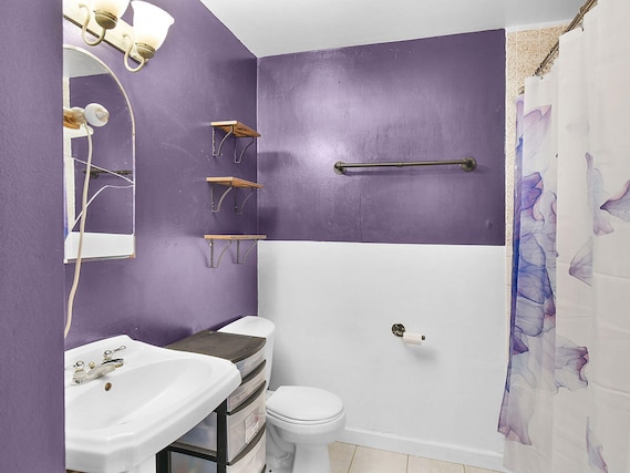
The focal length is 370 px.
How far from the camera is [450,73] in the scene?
7.14ft

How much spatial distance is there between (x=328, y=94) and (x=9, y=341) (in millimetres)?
2221

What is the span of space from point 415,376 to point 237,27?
2.28m

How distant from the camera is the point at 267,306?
2513mm

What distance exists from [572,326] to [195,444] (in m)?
1.41

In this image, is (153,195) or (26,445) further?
(153,195)

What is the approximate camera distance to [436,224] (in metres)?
2.20

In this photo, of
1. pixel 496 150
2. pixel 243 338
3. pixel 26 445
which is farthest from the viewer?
pixel 496 150

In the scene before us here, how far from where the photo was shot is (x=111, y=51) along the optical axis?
4.51 ft

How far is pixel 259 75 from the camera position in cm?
250

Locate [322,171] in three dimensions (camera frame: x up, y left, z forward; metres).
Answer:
(0.42, -0.05, 2.38)

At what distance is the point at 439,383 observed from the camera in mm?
2209

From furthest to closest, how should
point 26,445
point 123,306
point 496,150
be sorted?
point 496,150 > point 123,306 > point 26,445

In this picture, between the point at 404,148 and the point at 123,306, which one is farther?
the point at 404,148

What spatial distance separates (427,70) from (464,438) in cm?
218

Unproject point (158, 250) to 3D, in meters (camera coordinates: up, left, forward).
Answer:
(-0.06, 0.68, 1.63)

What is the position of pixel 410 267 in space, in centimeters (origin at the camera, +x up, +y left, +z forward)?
(-19, -58, 225)

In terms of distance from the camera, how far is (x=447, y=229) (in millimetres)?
2189

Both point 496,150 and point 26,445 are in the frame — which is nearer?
point 26,445

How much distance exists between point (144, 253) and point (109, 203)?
272 mm

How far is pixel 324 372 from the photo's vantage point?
2410mm

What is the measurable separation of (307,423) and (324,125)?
67.4 inches

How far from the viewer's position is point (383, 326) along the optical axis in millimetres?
2293
